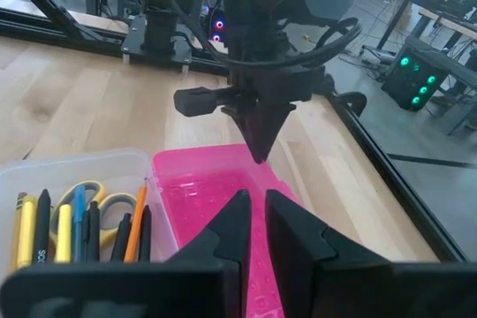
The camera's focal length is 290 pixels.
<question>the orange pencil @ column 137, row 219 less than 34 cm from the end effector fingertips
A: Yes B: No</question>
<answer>A</answer>
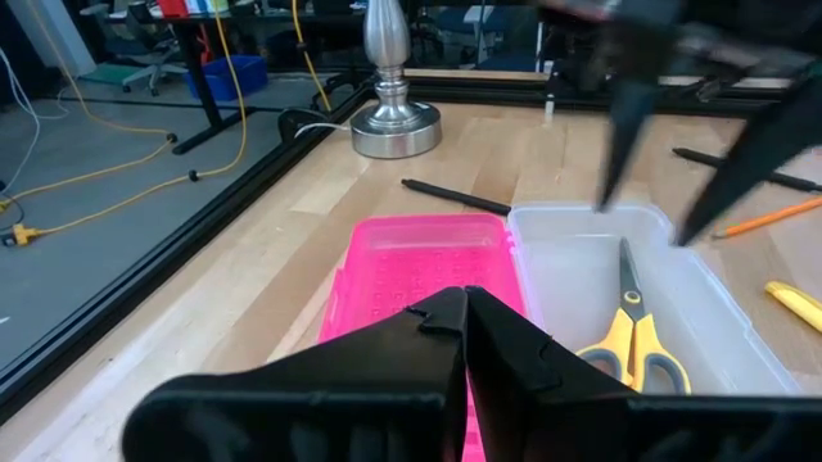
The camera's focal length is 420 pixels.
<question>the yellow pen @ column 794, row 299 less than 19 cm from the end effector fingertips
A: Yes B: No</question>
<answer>B</answer>
